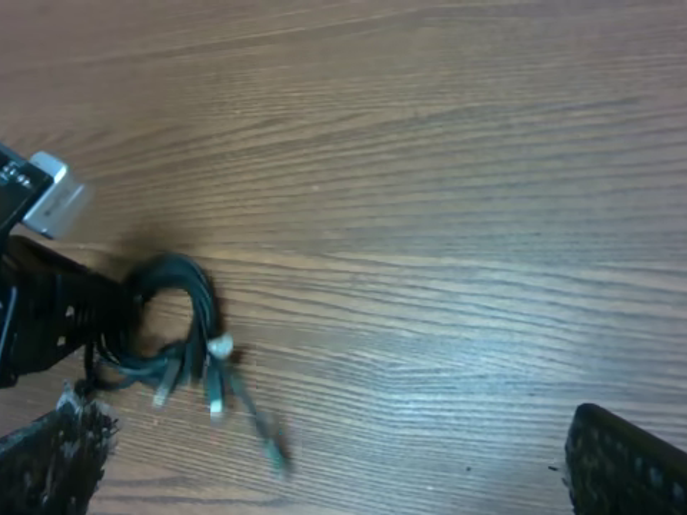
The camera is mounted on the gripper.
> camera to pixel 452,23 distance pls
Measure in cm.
37.6 centimetres
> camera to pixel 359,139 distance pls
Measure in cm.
36.4 centimetres
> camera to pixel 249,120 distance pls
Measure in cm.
40.4 centimetres
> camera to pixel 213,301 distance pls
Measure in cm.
35.2 centimetres
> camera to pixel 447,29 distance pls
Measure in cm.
37.6 centimetres
